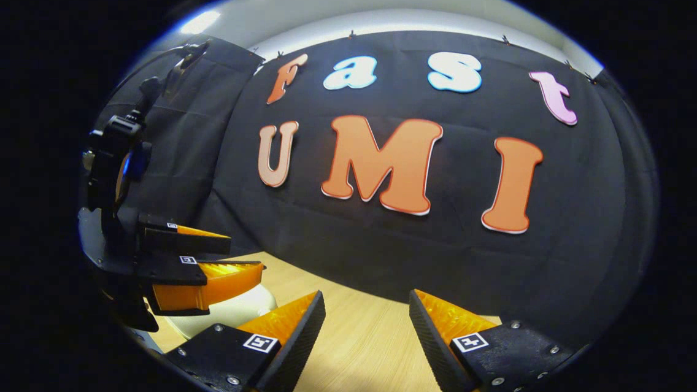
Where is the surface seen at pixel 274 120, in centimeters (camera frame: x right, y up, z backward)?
(-34.3, 39.2, -79.5)

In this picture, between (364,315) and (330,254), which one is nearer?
(364,315)

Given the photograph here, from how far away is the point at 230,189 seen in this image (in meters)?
0.946

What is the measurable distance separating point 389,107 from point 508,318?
0.908 meters

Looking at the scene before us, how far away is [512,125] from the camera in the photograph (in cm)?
37.5

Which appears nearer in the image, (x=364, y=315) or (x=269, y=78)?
(x=364, y=315)

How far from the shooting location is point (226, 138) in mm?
993

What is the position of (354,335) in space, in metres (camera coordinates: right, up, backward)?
(0.004, -0.412, -0.394)

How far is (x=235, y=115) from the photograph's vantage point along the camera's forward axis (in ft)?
3.182

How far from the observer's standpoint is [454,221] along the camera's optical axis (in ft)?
1.547

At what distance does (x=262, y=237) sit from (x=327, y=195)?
44.5 cm

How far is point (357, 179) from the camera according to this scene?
1.961ft

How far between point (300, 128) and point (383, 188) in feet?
1.390

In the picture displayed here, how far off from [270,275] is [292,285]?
111 millimetres

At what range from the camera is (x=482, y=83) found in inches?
15.93

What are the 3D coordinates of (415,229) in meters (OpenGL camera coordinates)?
(0.188, -0.107, -0.524)

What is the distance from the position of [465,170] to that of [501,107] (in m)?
0.269

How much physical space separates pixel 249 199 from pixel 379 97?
2.486ft

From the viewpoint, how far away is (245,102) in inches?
36.65

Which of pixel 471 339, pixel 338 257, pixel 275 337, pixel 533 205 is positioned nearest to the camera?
pixel 471 339

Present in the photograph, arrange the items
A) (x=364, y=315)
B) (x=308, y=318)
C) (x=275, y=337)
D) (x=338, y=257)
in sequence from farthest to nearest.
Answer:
(x=338, y=257) > (x=364, y=315) > (x=308, y=318) > (x=275, y=337)

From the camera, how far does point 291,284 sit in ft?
2.083
